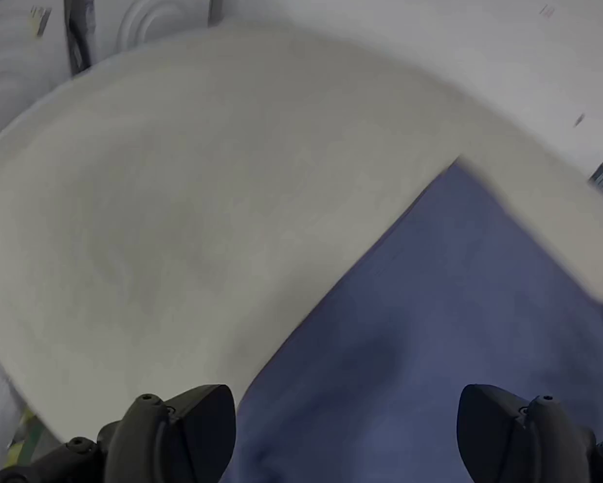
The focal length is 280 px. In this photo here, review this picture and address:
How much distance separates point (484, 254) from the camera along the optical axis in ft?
0.970

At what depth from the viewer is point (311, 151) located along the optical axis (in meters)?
0.351

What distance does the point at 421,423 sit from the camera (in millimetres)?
176

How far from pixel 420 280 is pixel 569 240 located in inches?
16.43

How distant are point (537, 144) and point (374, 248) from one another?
0.956 metres

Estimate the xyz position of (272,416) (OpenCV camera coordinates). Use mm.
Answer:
(-24, 122, 170)

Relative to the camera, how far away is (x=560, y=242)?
355 millimetres

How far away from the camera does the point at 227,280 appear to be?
0.231m

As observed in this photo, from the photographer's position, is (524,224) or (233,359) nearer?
(233,359)

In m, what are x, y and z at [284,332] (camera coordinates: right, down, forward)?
(-0.015, 0.071, 0.212)

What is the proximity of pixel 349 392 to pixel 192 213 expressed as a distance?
8.52 inches

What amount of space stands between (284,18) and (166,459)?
1339 mm

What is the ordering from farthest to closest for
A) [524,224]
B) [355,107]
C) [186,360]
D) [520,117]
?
[520,117], [355,107], [524,224], [186,360]

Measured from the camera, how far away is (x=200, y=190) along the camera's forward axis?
11.21 inches

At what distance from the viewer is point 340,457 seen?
15.7cm

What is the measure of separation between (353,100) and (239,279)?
405mm

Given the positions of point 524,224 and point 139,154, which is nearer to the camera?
point 139,154

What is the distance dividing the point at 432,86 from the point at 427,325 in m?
0.775

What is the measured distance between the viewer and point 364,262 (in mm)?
262

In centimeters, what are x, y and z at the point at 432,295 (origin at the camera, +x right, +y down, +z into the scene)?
(12.9, 5.3, 25.0)

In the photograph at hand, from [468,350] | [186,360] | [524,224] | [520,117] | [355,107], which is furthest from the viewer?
[520,117]

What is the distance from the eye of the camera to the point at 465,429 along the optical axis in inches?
2.93

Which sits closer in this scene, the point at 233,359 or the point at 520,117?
the point at 233,359
